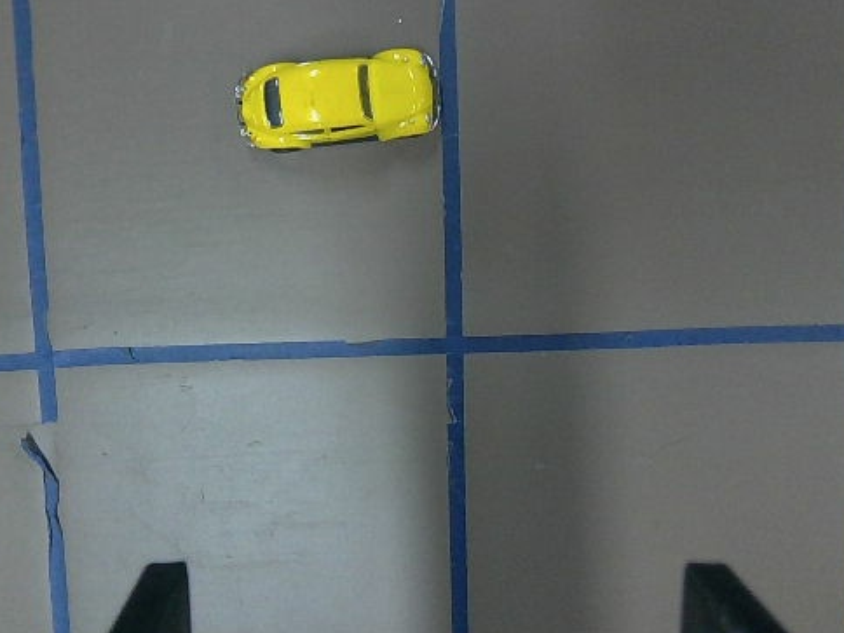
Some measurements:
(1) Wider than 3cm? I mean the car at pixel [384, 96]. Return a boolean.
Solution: True
